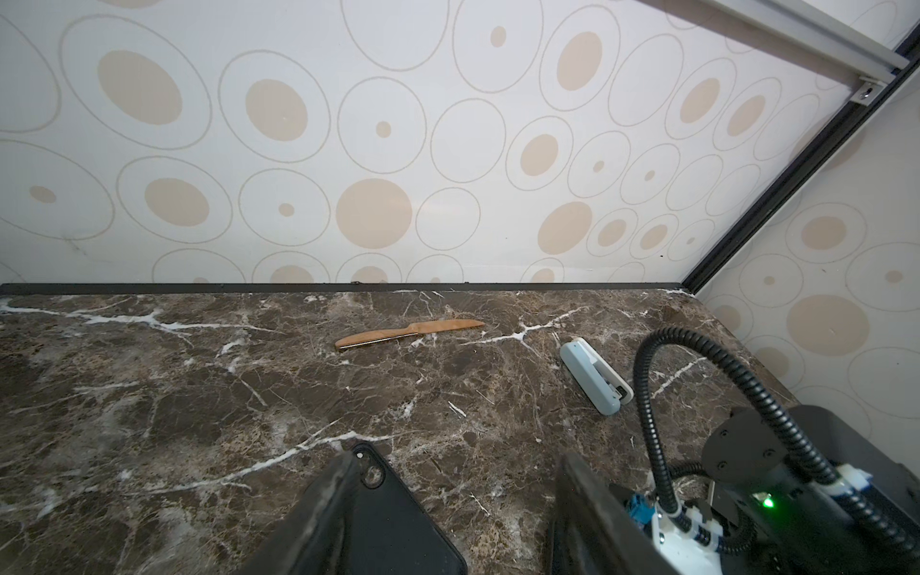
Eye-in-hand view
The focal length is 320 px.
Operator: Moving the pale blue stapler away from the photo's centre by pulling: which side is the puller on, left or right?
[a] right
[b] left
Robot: a
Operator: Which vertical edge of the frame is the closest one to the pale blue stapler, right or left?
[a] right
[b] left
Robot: a
